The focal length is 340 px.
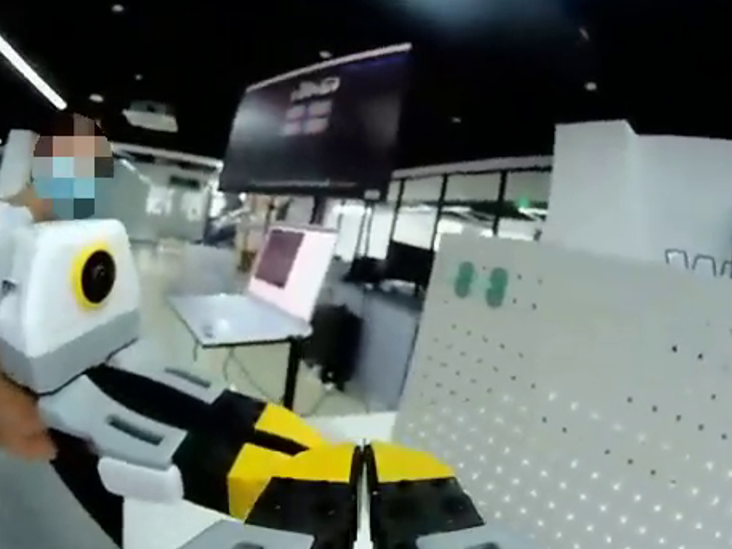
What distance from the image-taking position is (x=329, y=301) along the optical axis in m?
2.971

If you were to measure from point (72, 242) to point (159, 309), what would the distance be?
150.46 inches

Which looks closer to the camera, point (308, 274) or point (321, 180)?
point (321, 180)

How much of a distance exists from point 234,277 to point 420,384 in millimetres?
3613

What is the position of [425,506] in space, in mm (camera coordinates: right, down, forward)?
(14, 54, 65)

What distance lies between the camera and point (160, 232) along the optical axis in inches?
180.38

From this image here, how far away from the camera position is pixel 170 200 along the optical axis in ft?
15.157

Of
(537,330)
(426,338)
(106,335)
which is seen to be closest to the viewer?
(106,335)

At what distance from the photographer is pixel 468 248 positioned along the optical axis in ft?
1.306

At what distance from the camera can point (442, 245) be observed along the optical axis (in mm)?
439

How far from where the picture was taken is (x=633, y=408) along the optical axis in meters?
0.201

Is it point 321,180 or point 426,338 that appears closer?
point 426,338

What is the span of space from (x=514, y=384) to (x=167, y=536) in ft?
1.333

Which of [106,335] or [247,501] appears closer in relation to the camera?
[247,501]

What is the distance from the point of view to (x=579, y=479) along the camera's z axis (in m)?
0.224

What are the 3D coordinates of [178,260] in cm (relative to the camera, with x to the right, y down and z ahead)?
(-272.5, -22.4, 440.8)

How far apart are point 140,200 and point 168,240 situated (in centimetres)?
88.0

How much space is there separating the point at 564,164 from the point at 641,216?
82.8 cm

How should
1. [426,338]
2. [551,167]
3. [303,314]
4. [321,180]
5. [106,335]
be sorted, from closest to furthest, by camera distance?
1. [106,335]
2. [426,338]
3. [321,180]
4. [303,314]
5. [551,167]

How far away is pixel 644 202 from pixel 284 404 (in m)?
2.744

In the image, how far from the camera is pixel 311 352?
280.7 centimetres

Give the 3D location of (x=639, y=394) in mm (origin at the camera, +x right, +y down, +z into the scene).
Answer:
(228, 97, 199)

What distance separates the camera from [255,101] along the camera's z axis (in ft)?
2.828
